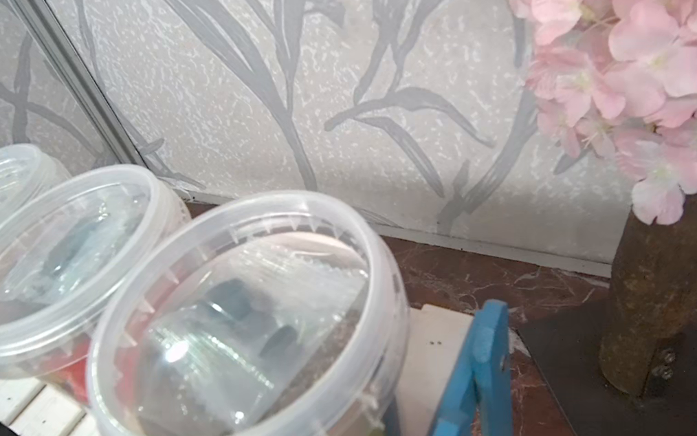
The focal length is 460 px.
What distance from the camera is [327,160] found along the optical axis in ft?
2.095

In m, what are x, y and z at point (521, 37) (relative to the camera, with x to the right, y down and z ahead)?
(0.155, -0.149, 0.425)

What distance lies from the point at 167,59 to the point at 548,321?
1.912 feet

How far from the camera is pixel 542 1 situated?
0.207 meters

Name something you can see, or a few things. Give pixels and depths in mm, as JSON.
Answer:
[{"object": "yellow tub", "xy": [244, 342], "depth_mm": 101}]

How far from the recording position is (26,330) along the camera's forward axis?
11.2cm

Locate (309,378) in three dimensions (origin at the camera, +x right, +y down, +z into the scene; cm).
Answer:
(-0.8, 3.0, 9.2)

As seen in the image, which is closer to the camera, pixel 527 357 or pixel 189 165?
pixel 527 357

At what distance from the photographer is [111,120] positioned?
0.810 m

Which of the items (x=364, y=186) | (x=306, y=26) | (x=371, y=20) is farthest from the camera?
(x=364, y=186)

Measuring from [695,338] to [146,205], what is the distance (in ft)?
1.543

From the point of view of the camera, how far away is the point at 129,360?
0.336 feet

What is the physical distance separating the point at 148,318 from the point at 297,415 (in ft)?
0.157

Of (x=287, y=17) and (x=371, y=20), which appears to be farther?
(x=287, y=17)

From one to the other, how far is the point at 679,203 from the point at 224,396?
21.7 centimetres

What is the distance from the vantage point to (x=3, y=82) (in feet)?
2.284

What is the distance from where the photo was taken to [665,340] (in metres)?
0.337

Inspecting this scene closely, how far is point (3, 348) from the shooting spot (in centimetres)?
11.3
